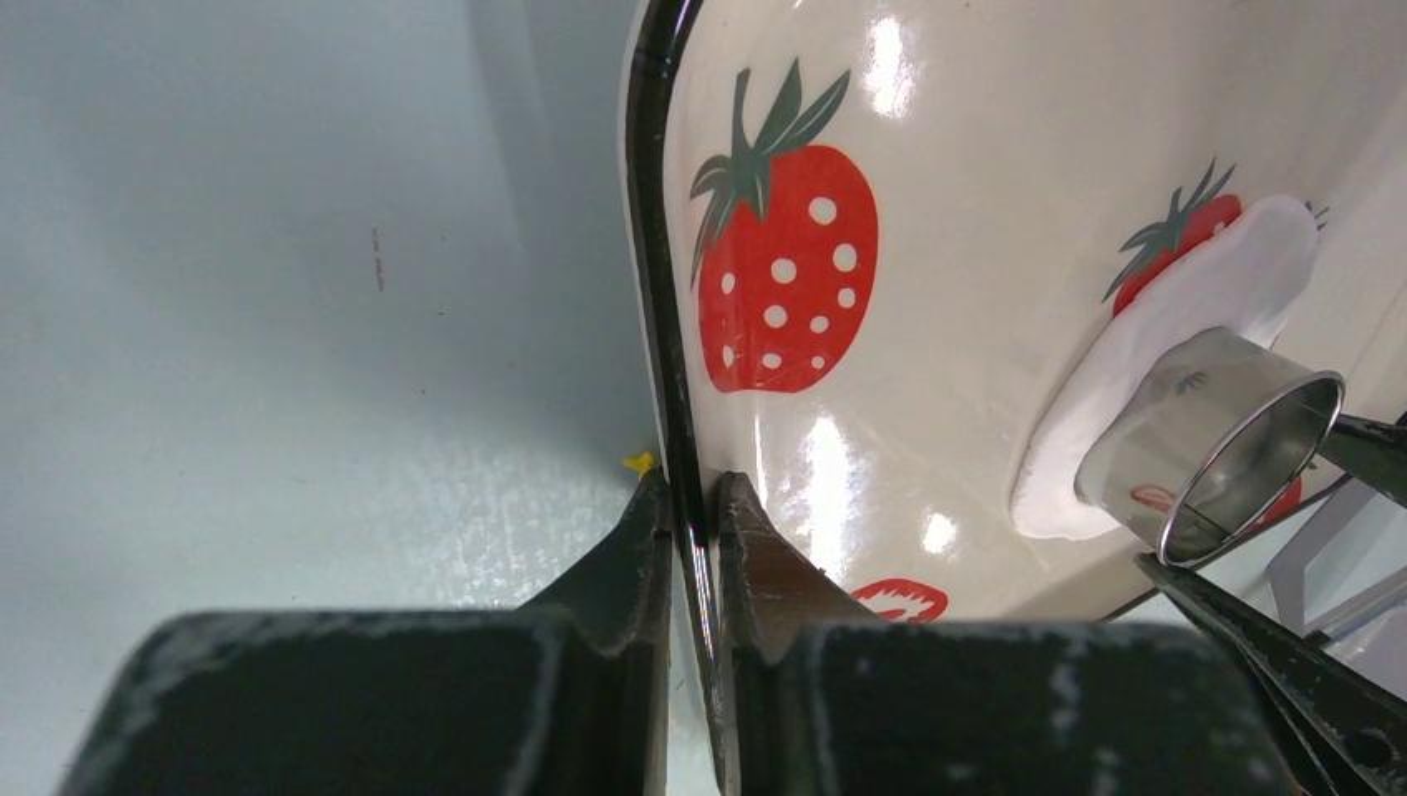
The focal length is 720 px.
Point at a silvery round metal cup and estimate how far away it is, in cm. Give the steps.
Pixel: (1208, 443)
Endpoints: (1137, 532), (1277, 356)
Span in the image = sqrt((1277 - 1137)^2 + (532 - 356)^2) = 225 px
Real span ≈ 6.2 cm
Distance = focal length * real span / span in the image = 720 * 6.2 / 225 = 19.8 cm
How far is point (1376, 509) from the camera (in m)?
0.466
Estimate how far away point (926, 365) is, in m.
0.165
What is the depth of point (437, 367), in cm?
11.4
